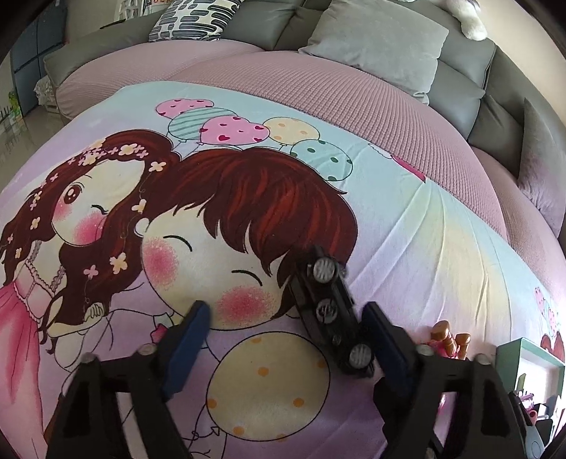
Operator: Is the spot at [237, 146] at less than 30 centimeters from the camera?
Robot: Yep.
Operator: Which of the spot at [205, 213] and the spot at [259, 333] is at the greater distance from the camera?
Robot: The more distant is the spot at [205, 213].
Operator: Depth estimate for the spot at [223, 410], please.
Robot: 8.3 centimeters from the camera.
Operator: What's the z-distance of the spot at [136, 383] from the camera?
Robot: It's about 4.8 centimeters away.
